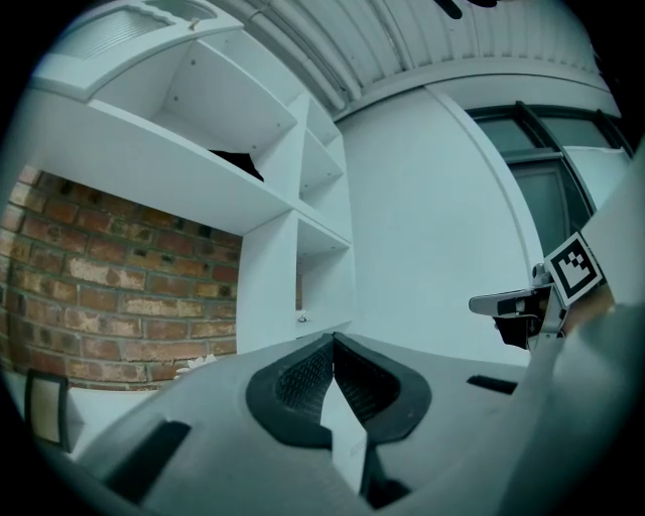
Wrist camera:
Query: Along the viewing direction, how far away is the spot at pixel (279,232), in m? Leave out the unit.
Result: 0.316
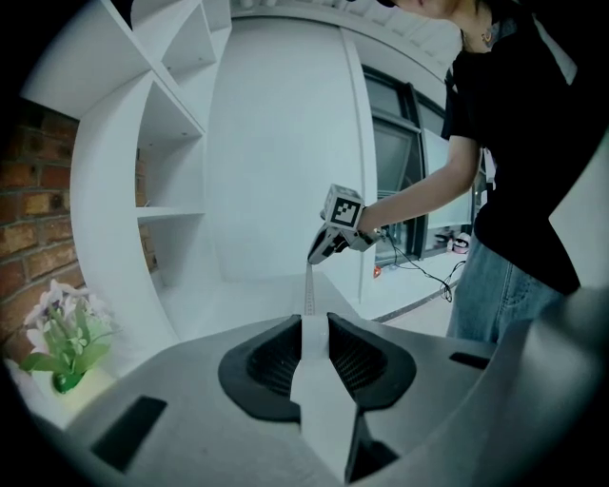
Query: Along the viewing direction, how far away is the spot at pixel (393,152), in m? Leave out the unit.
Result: 1.201
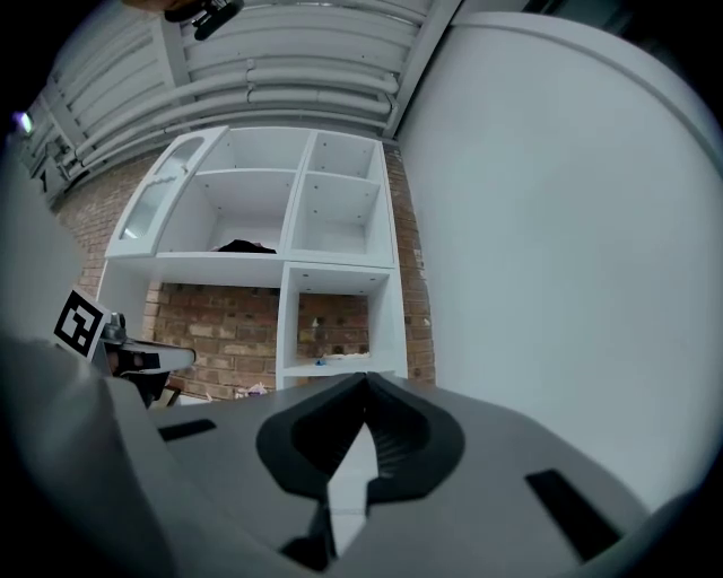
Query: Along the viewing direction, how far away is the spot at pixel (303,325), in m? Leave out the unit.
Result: 0.628
